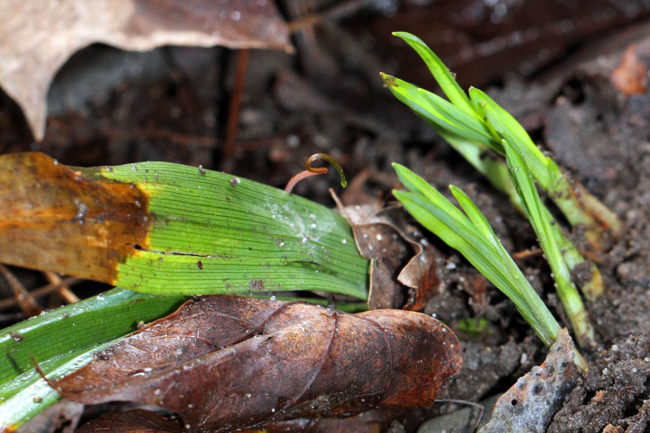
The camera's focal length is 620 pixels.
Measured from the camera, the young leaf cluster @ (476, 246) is 10.7 cm away.
